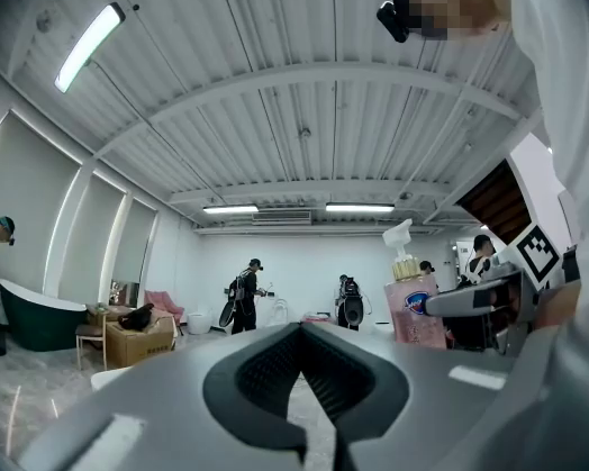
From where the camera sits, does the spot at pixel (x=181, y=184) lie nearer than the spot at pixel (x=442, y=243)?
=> Yes.
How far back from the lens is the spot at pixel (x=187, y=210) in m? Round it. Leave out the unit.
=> 3.8
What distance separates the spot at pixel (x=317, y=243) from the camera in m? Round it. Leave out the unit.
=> 4.2
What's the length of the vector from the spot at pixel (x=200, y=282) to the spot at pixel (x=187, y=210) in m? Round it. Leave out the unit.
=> 2.0
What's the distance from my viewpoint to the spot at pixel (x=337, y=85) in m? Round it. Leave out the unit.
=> 1.3
